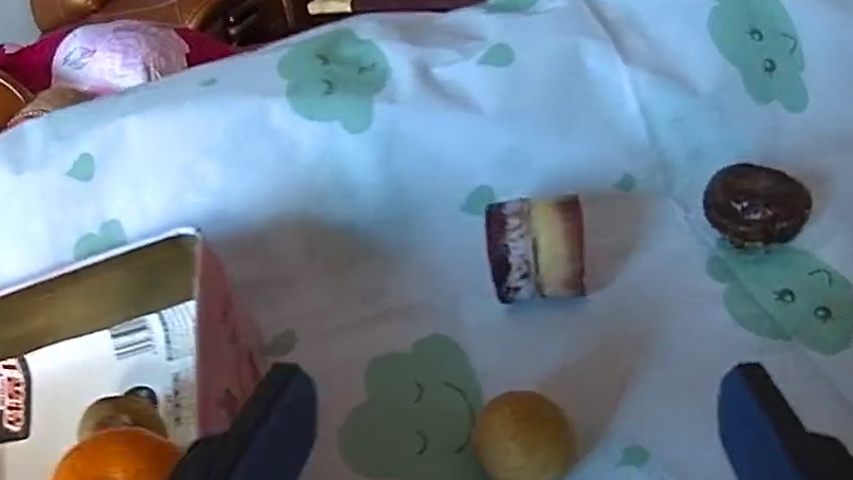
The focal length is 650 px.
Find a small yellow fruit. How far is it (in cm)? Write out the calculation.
Location: (524, 438)
Opposite edges: (480, 463), (567, 420)
Size in pixels = √((567 − 480)² + (463 − 420)²) = 97 px
Physical size ≈ 2.4 cm
Distance = focal length × physical size / size in pixels = 650 × 2.4 / 97 = 16.1 cm
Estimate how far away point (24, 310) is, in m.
0.183
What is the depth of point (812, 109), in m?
0.262
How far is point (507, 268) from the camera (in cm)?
19.7
